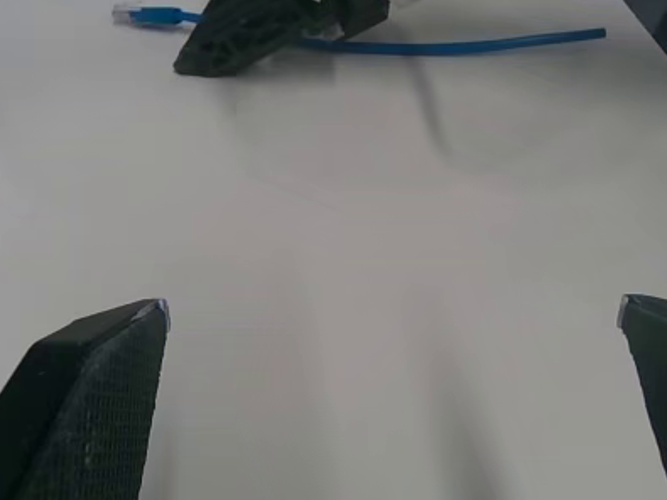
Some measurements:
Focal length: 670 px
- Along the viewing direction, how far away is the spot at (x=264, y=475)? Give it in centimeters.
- 17.9 centimeters
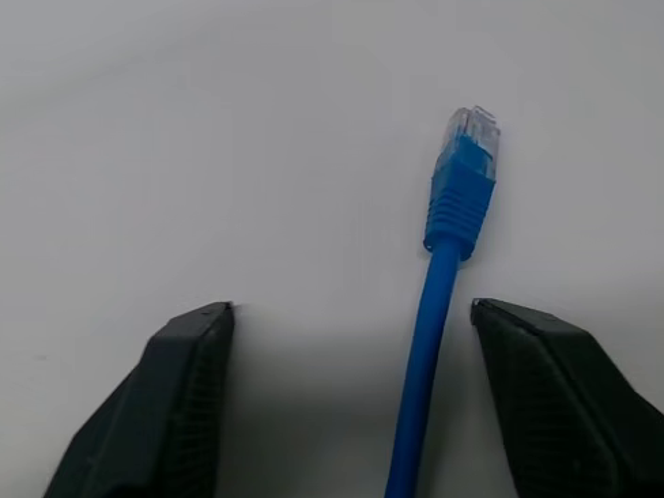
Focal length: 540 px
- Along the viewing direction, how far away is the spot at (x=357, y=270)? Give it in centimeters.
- 10.6 centimeters
